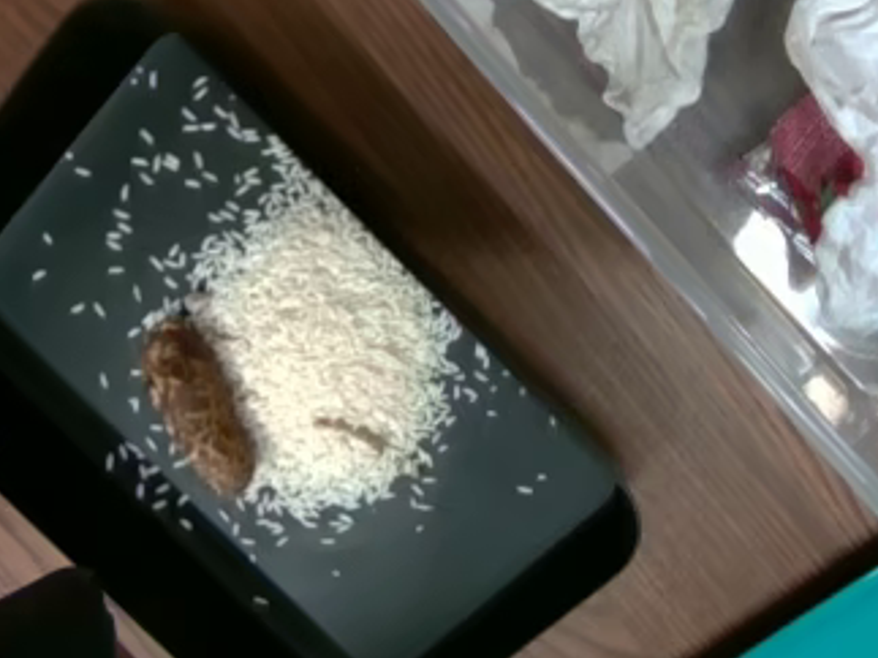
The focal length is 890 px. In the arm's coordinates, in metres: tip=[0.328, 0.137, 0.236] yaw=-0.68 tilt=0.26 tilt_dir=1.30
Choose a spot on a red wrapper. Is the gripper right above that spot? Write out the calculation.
Red wrapper: at (811, 159)
Spot straight below the gripper: (605, 259)
Gap right in the image ≈ 0.064 m
Gap up in the image ≈ 0.040 m
Image right, in the arm's axes = (cos(yaw), sin(yaw)) = (cos(-0.68), sin(-0.68)) = (0.778, -0.629)
Image up, in the arm's axes = (-sin(yaw), cos(yaw)) = (0.629, 0.778)
Move = gap right · image right + gap up · image up = 0.064 · (0.778, -0.629) + 0.040 · (0.629, 0.778) = (0.075, -0.009) m
Goal = tip + move = (0.328, 0.137) + (0.075, -0.009) = (0.403, 0.128) m
Distance to move = √(0.075² + (-0.009)²) = 0.076 m
Lined up (within 0.02 m)? 0.076 ≥ 0.02, so no
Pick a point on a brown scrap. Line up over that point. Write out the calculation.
Brown scrap: at (202, 406)
Spot straight below the gripper: (605, 259)
Gap right in the image ≈ -0.155 m
Gap up in the image ≈ -0.060 m
Image right, in the arm's axes = (cos(yaw), sin(yaw)) = (cos(-0.68), sin(-0.68)) = (0.778, -0.629)
Image up, in the arm's axes = (-sin(yaw), cos(yaw)) = (0.629, 0.778)
Move = gap right · image right + gap up · image up = -0.155 · (0.778, -0.629) + (-0.060) · (0.629, 0.778) = (-0.158, 0.051) m
Goal = tip + move = (0.328, 0.137) + (-0.158, 0.051) = (0.170, 0.188) m
Distance to move = √((-0.158)² + 0.051²) = 0.166 m
Lined up before moving (within 0.02 m)? 0.166 ≥ 0.02, so no
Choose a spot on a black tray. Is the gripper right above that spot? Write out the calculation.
Black tray: at (20, 224)
Spot straight below the gripper: (605, 259)
Gap right in the image ≈ -0.237 m
Gap up in the image ≈ 0.008 m
Image right, in the arm's axes = (cos(yaw), sin(yaw)) = (cos(-0.68), sin(-0.68)) = (0.778, -0.629)
Image up, in the arm's axes = (-sin(yaw), cos(yaw)) = (0.629, 0.778)
Move = gap right · image right + gap up · image up = -0.237 · (0.778, -0.629) + 0.008 · (0.629, 0.778) = (-0.179, 0.155) m
Goal = tip + move = (0.328, 0.137) + (-0.179, 0.155) = (0.149, 0.292) m
Distance to move = √((-0.179)² + 0.155²) = 0.237 m
Lined up (within 0.02 m)? 0.237 ≥ 0.02, so no
